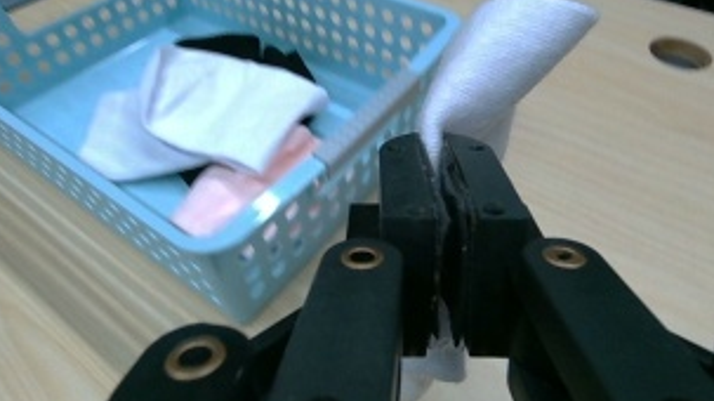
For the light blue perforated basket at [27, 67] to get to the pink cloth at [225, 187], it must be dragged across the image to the right.
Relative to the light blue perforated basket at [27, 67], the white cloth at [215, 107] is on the right in the image.
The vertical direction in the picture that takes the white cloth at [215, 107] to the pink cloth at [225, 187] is down.
